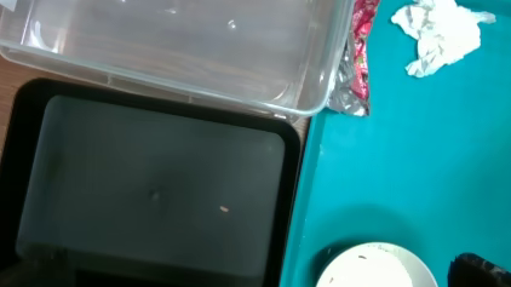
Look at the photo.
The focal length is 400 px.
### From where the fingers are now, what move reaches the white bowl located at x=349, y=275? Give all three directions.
That's 3.4 inches right, 9.1 inches down and 8.5 inches forward.

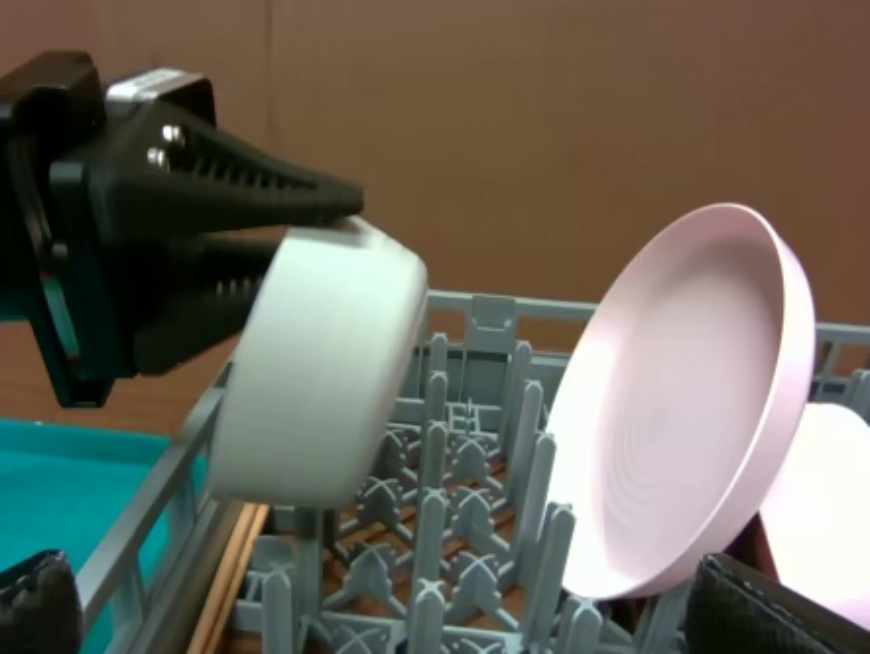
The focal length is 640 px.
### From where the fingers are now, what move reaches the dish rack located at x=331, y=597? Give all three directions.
That's 0.9 inches left, 6.3 inches down and 6.1 inches forward.

